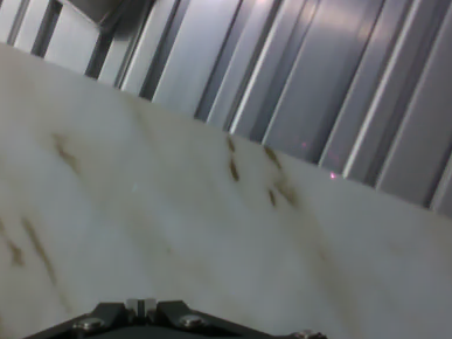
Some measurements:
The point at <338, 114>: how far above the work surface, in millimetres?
approx. 0 millimeters
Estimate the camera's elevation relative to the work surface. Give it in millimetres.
approx. 358 millimeters
